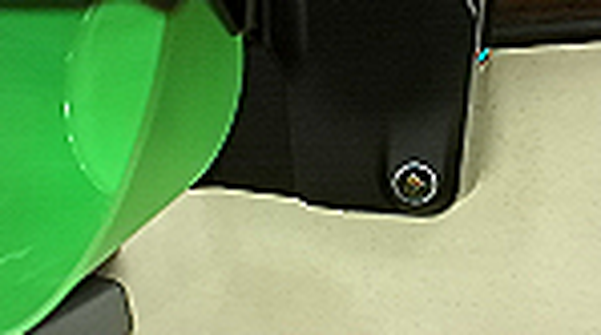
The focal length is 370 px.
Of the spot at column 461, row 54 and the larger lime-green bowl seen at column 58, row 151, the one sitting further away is the spot at column 461, row 54.
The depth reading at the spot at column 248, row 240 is 36.4 inches.
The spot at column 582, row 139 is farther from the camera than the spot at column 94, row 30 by 18.5 inches.
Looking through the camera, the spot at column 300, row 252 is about 35.0 inches away.
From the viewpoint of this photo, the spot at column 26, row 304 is 6.1 inches away.
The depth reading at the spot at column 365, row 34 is 17.0 inches.
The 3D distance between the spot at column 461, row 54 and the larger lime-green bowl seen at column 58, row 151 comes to 15.5 inches.
